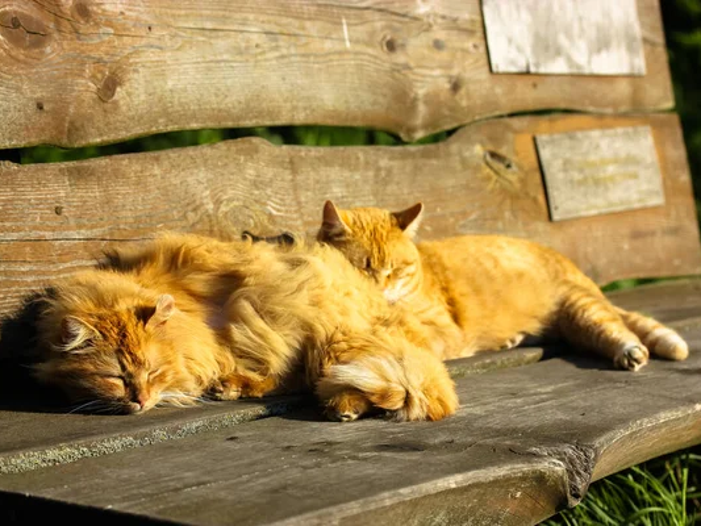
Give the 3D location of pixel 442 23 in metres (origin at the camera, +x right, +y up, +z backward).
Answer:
(0.40, 1.03, -4.21)

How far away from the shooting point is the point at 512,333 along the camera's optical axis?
372 cm

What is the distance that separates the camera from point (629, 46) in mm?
4868

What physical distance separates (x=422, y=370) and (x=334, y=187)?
133 centimetres

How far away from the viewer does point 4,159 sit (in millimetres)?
3015

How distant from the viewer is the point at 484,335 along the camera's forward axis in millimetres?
3658

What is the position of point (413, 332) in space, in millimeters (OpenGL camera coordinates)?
(194, -212, -2993)

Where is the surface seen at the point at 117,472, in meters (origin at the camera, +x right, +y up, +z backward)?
(-0.51, -0.46, -2.14)

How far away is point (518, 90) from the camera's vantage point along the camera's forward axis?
14.7 ft

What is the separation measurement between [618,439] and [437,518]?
0.71 meters

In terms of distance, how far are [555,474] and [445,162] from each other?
7.11 feet

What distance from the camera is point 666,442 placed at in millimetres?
2869

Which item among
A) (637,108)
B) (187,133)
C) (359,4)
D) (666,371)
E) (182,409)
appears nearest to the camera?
(182,409)

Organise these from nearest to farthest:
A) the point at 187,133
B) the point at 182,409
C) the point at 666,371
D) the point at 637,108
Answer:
the point at 182,409, the point at 666,371, the point at 637,108, the point at 187,133

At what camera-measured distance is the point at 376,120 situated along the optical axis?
4.00 m

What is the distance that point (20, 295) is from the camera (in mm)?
2968

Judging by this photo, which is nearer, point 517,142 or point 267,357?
point 267,357

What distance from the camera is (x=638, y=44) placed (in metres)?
4.92

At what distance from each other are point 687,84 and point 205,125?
4.94m

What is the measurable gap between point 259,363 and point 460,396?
60 centimetres

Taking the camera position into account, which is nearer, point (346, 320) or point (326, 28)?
point (346, 320)

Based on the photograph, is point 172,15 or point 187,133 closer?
point 172,15

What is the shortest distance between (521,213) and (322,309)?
70.0 inches
